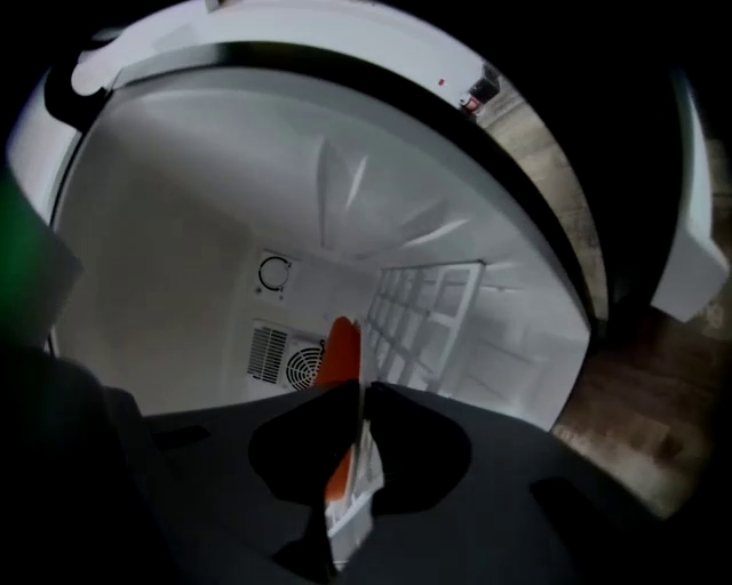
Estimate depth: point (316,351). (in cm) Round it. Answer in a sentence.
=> Point (316,351) appears at a camera distance of 23 centimeters.
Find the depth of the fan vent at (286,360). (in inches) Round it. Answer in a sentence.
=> From where the picture was taken, the fan vent at (286,360) is about 9 inches away.
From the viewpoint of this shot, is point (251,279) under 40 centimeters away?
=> Yep.
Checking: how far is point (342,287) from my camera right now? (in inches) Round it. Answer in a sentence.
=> Looking through the camera, point (342,287) is about 9 inches away.
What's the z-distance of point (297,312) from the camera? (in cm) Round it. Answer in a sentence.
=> From where the picture was taken, point (297,312) is about 22 centimeters away.
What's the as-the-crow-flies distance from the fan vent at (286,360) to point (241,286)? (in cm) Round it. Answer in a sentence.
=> From the fan vent at (286,360) to point (241,286) it is 12 centimeters.
